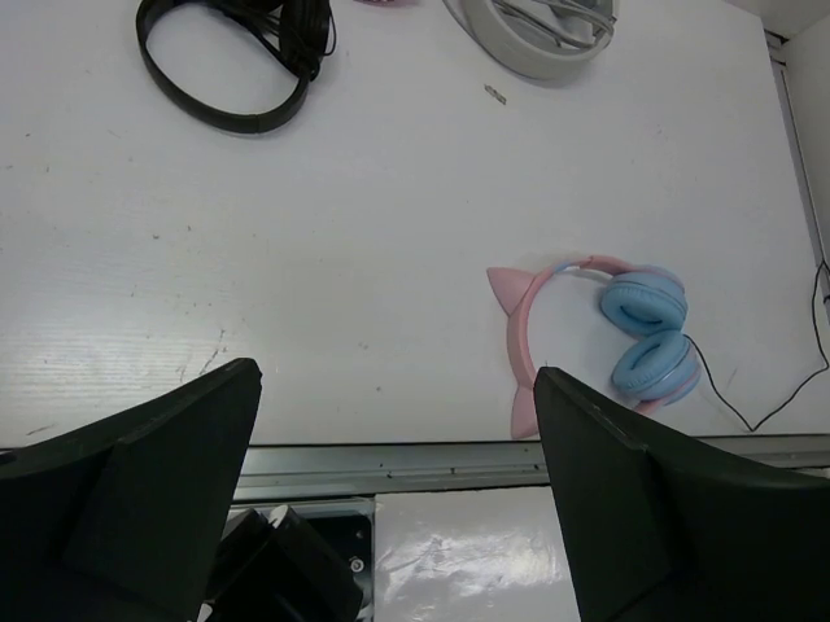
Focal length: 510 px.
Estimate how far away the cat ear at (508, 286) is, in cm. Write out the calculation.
Real size ≈ 4.4 cm
Endpoints: (488, 273), (523, 296)
Size in pixels = √((523 − 488)² + (296 − 273)²) = 42 px
Distance = focal length × real size ÷ size in pixels = 510 × 4.4 ÷ 42 = 53.4 cm
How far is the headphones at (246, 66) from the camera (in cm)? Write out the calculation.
Real size ≈ 14.2 cm
Endpoints: (147, 66), (319, 66)
Size in pixels = 319 − 147 = 172 px
Distance = focal length × real size ÷ size in pixels = 510 × 14.2 ÷ 172 = 42.1 cm
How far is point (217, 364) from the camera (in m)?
0.400
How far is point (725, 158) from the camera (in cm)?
72.7
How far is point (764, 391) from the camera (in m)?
0.645
